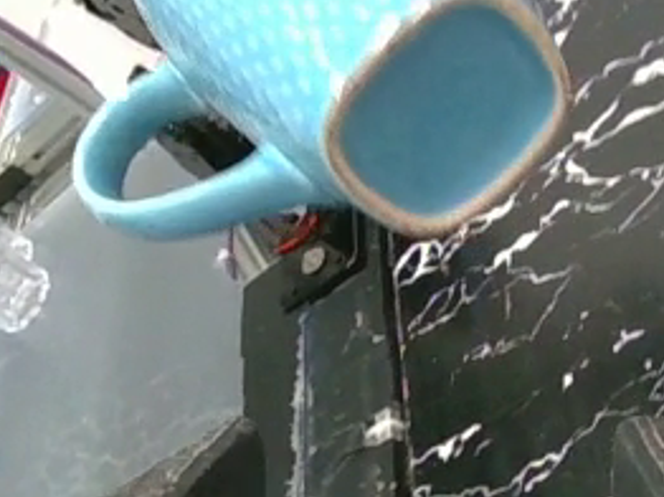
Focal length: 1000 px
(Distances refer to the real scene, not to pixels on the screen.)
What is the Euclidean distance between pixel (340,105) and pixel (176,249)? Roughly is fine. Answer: About 66 cm.
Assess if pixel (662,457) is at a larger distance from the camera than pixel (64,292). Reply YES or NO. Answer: NO.
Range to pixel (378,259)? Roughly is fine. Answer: About 61 cm.
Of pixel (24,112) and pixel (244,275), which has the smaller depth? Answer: Pixel (244,275).
